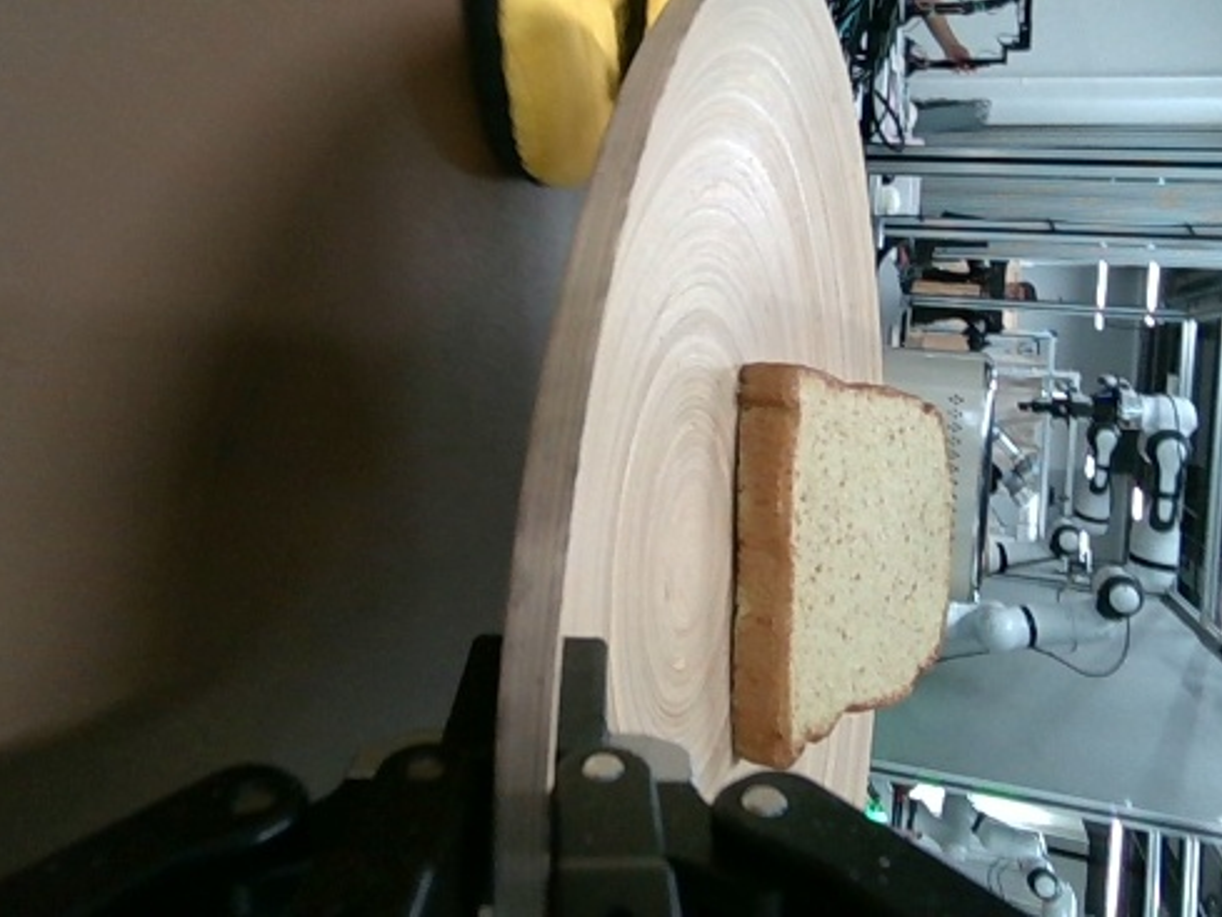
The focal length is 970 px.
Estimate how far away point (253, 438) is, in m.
0.171
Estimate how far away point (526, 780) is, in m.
0.112
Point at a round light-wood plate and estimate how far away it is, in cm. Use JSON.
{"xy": [725, 236], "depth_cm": 23.4}
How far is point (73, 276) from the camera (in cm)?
13.2
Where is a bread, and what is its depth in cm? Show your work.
Pixel: (843, 468)
Edges: (841, 714), (847, 384)
Apparent span = √((847 − 841)² + (714 − 384)²) = 330 px
Real span ≈ 9.9 cm
Distance = focal length × real span ÷ apparent span = 970 × 9.9 ÷ 330 = 29.1 cm
